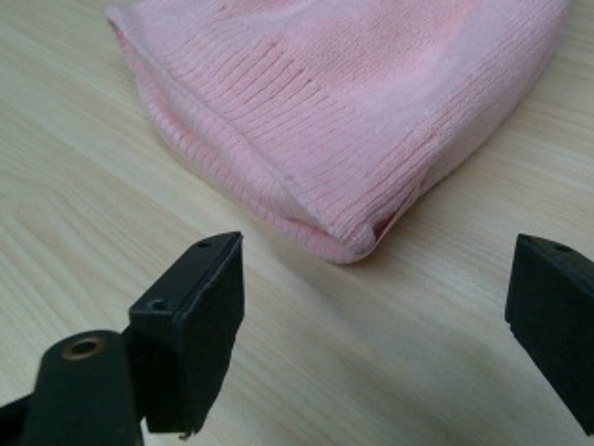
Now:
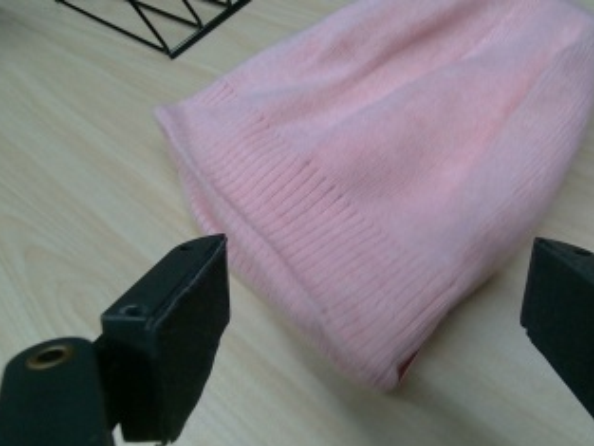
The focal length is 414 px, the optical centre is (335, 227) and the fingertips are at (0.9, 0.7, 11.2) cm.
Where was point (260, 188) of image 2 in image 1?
[223, 74]
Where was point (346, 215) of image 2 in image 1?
[317, 99]
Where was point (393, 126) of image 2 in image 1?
[367, 3]
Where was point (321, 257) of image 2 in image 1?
[290, 136]
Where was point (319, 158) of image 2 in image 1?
[286, 39]
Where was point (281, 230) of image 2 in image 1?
[246, 116]
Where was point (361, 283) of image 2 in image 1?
[333, 153]
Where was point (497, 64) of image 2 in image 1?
out of view
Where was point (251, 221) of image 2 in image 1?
[212, 106]
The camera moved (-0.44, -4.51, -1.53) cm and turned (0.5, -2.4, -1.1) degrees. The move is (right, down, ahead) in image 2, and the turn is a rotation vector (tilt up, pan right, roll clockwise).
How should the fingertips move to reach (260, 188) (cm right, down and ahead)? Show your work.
Same point in image 1: (223, 74)
Lens distortion: small
Without the rotation = (223, 74) rotated by (-0.5, 2.4, 1.1) degrees = (245, 78)
Shift in y = 78 - 188 = -110 px
Pixels from centre = 78 - 227 = -149 px
Depth = (focal length × move down - pixels from centre × move ahead) / shift = (414 × (-4.51) - (-149) × (-1.53)) / (-110) = (-1867.14 - 227.97) / (-110) = -2095.11 / (-110) = 19.0 cm
Right of the camera = (x - centre x) × depth / focal length = (260 - 335) × 19.0 / 414 = -3.4 cm
Down from the camera = (y - centre y) × depth / focal length = (188 - 227) × 19.0 / 414 = -1.8 cm
From the fingertips = (right, down, depth) - fingertips = (-3.4, -1.8, 19.0) - (0.9, 0.7, 11.2) = (-4.3, -2.5, 7.8) cm
Would closing now pinch that exact spot? no
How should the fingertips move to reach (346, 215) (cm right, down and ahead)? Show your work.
Same point in image 1: (317, 99)
Lens distortion: small
Without the rotation = (317, 99) rotated by (-0.5, 2.4, 1.1) degrees = (337, 103)
Shift in y = 103 - 215 = -112 px
Pixels from centre = 103 - 227 = -124 px
Depth = (focal length × move down - pixels from centre × move ahead) / shift = (414 × (-4.51) - (-124) × (-1.53)) / (-112) = (-1867.14 - 189.72) / (-112) = -2056.86 / (-112) = 18.4 cm
Right of the camera = (x - centre x) × depth / focal length = (346 - 335) × 18.4 / 414 = 0.5 cm
Down from the camera = (y - centre y) × depth / focal length = (215 - 227) × 18.4 / 414 = -0.5 cm
From the fingertips = (right, down, depth) - fingertips = (0.5, -0.5, 18.4) - (0.9, 0.7, 11.2) = (-0.4, -1.2, 7.2) cm
Would closing now pinch that exact spot? no
